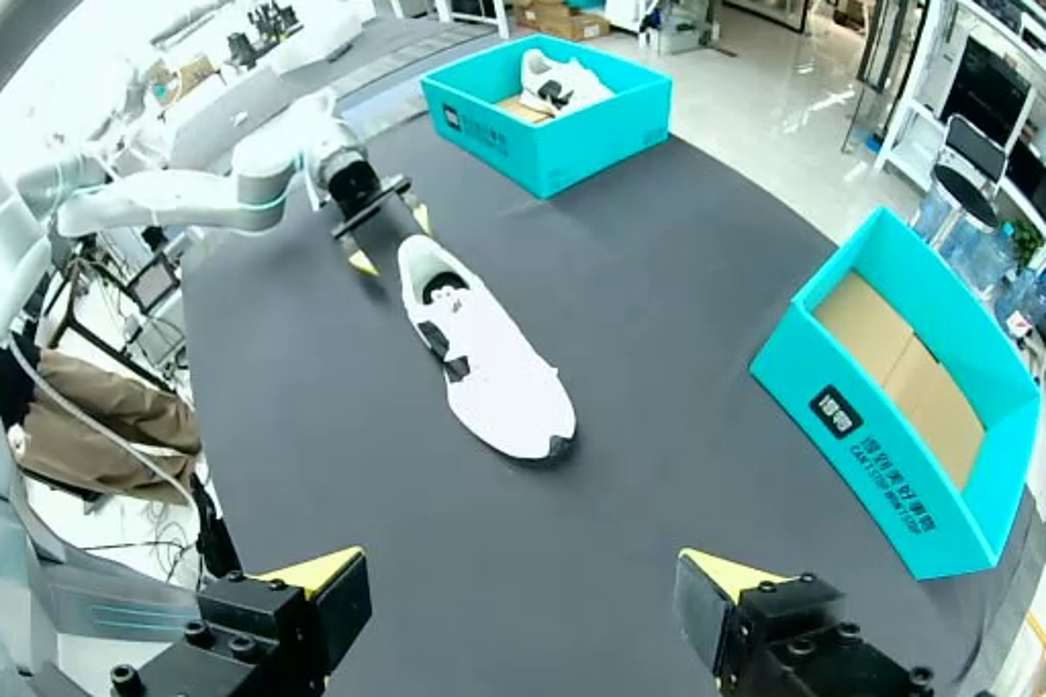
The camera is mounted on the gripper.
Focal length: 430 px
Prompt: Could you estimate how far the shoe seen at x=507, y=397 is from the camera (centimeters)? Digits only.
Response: 43.4

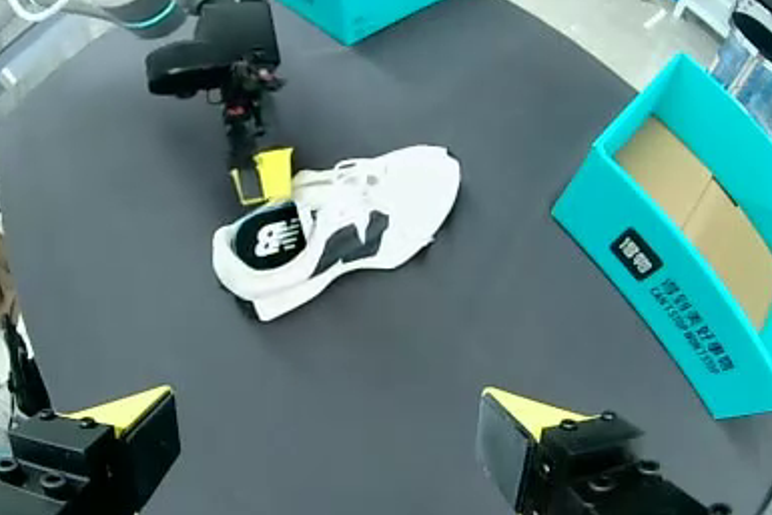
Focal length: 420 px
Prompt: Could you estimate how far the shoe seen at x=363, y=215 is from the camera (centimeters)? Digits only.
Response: 41.3

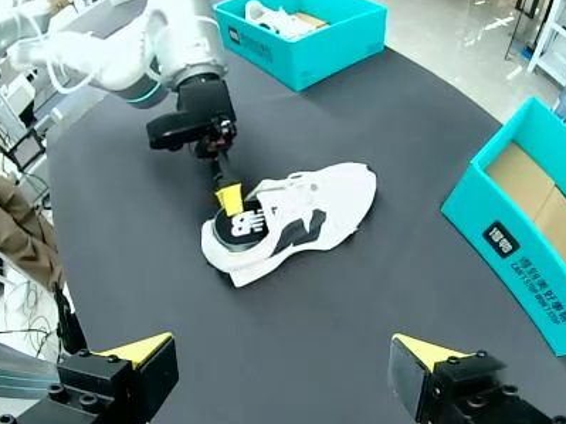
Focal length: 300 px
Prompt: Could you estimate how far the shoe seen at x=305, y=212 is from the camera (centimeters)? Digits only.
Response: 41.5

